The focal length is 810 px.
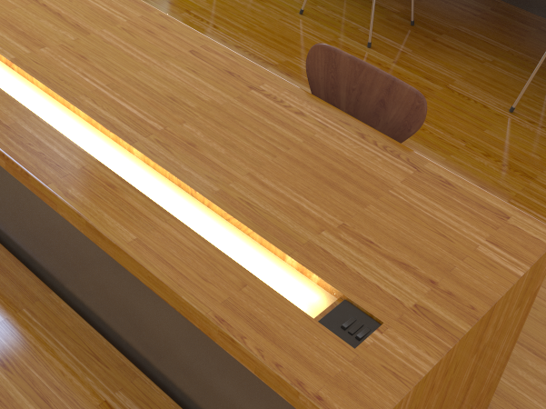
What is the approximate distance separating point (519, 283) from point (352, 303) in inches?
14.8

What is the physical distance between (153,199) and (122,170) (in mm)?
125

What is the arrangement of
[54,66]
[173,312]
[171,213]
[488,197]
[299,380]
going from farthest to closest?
[54,66]
[488,197]
[171,213]
[173,312]
[299,380]

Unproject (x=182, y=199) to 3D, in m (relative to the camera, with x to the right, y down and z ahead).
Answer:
(-0.20, -0.01, 1.78)

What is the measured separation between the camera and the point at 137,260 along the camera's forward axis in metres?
1.59

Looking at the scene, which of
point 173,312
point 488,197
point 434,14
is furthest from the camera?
point 434,14

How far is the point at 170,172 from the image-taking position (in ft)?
5.96

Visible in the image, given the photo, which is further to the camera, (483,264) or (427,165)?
(427,165)

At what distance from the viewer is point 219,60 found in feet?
7.30

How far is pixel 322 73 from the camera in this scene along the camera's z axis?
221cm

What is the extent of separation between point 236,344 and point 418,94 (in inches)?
34.9

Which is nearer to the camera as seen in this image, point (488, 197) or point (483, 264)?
point (483, 264)

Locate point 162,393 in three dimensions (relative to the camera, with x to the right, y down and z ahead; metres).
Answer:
(-0.24, 0.40, 1.74)

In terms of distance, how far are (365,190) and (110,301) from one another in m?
0.62

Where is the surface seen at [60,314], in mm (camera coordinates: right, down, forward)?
(-491, 252, 1870)

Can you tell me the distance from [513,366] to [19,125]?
4.85ft

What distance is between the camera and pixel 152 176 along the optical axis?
183cm

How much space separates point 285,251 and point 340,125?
50 centimetres

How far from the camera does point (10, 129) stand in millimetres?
1871

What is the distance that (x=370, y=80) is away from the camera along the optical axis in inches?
83.8

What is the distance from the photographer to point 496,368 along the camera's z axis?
6.56 ft

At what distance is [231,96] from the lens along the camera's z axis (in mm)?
2085
